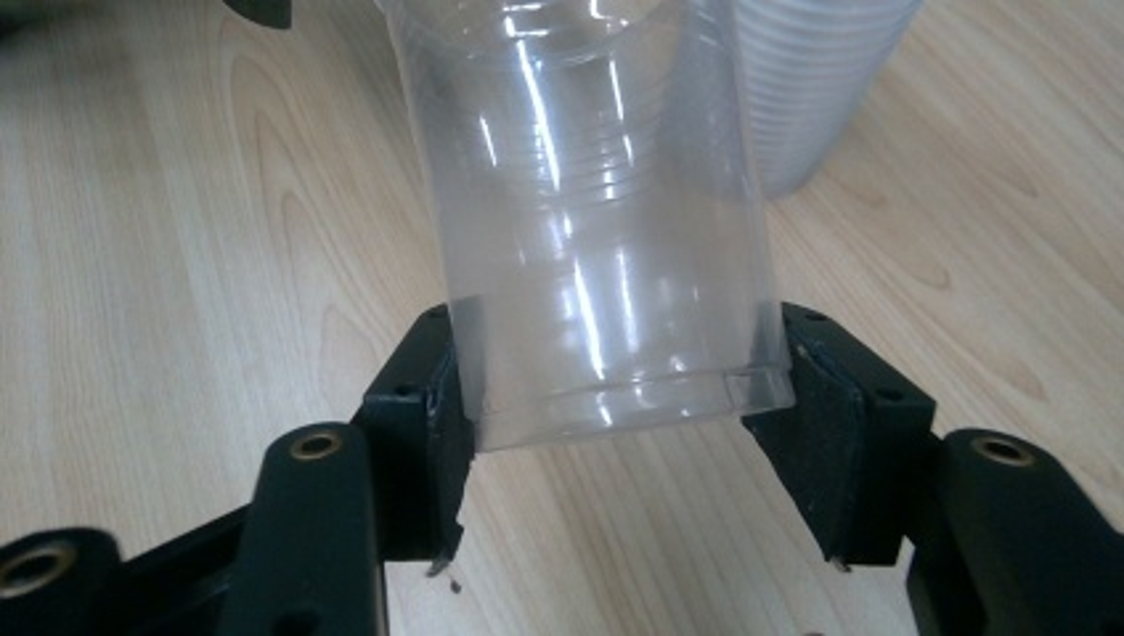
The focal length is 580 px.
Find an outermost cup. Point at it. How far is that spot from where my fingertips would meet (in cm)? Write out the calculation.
Where the fingertips would meet: at (606, 351), depth ≈ 11.2 cm
Outermost cup: at (595, 200), depth ≈ 7.6 cm
Forward = object depth − fingertip depth = 7.6 − 11.2 = -3.6 cm
Right of the fingertips ≈ -0.4 cm
Down from the fingertips ≈ -2.2 cm
Total distance = √(forward² + right² + down²) = √((-3.6)² + (-0.4)² + (-2.2)²) = 4.2 cm
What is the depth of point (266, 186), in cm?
24.5
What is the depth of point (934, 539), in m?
0.066
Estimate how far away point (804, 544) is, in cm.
19.0
